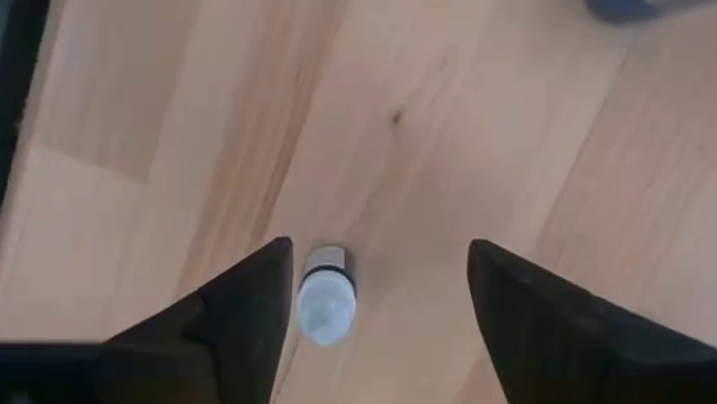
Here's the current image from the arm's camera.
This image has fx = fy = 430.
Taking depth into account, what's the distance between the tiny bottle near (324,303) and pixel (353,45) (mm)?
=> A string stretched from the tiny bottle near (324,303) to pixel (353,45) would measure 86 mm.
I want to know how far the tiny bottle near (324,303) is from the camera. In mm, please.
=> From the lens, the tiny bottle near (324,303) is about 120 mm away.
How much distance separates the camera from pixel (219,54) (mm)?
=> By my estimate, pixel (219,54) is 144 mm from the camera.
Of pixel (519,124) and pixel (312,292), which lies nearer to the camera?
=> Of pixel (312,292) and pixel (519,124), the one nearer the lens is pixel (312,292).
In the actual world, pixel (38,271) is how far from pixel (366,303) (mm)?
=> Measured point to point, pixel (38,271) and pixel (366,303) are 126 mm apart.
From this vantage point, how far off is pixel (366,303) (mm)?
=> The z-distance from the camera to pixel (366,303) is 163 mm.
